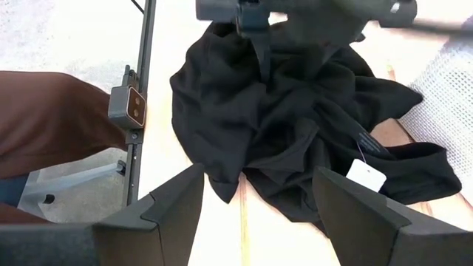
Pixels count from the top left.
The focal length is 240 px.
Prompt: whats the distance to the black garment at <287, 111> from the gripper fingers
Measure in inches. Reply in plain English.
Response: Measured at the fingertips, my distance to the black garment at <287, 111> is 6.7 inches.

